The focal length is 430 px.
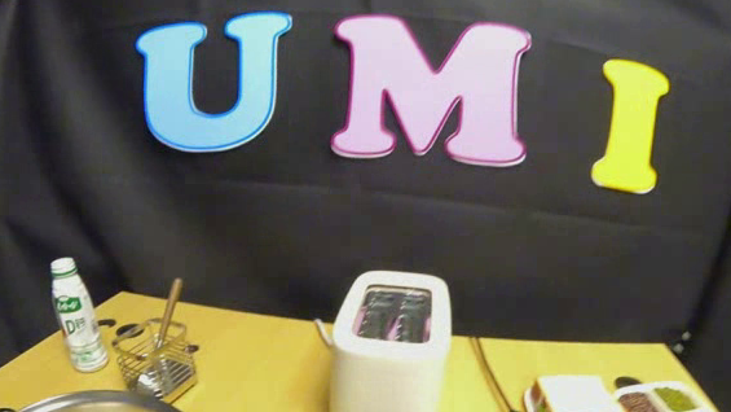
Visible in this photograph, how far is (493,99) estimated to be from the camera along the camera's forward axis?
0.760 meters

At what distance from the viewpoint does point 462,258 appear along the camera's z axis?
2.660 ft

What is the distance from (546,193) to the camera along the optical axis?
2.541ft

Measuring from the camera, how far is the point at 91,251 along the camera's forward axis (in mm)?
788

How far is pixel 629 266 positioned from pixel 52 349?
117.1 cm

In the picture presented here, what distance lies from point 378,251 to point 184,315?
42.1cm

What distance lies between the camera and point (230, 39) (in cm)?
75.6

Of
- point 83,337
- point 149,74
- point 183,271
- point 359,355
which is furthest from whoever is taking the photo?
point 183,271

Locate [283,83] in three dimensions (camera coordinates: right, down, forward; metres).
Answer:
(-0.157, -0.277, 0.783)

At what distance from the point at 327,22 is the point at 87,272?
2.644 feet

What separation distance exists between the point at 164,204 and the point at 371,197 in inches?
17.07

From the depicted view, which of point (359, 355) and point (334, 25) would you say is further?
point (334, 25)

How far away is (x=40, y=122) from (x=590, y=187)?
117.9 cm

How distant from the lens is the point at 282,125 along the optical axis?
798mm

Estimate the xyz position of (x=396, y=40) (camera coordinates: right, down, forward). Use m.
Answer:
(0.062, -0.369, 0.759)

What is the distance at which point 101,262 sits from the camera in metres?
0.800

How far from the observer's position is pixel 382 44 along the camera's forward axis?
2.499ft

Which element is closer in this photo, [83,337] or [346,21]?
[83,337]

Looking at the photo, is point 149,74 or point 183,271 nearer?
point 149,74

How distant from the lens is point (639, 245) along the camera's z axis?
766mm

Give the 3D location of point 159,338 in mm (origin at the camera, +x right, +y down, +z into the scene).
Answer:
(-283, 199, 494)

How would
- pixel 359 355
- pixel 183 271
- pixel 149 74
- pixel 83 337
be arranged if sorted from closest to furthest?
pixel 359 355
pixel 83 337
pixel 149 74
pixel 183 271

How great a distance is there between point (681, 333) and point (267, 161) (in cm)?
109.7
